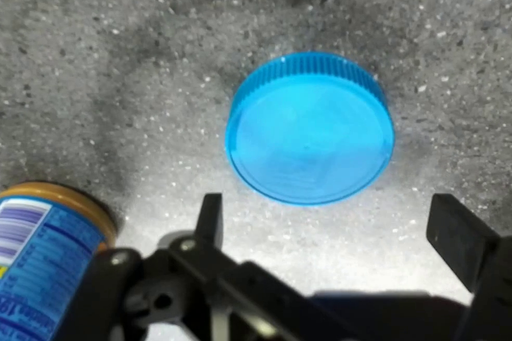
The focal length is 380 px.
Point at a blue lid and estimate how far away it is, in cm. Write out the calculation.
Location: (310, 138)
Edge pixels: (226, 129), (393, 129)
Apparent size = 393 - 226 = 167 px
Actual size ≈ 6.2 cm
Depth = focal length * actual size / apparent size = 380 * 6.2 / 167 = 14.1 cm
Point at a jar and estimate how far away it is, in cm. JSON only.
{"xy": [20, 273], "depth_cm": 17.3}
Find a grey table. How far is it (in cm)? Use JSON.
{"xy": [73, 80], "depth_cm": 17.1}
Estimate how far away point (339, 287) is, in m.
0.263
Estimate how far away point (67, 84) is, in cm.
17.3
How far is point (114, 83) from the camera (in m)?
0.171
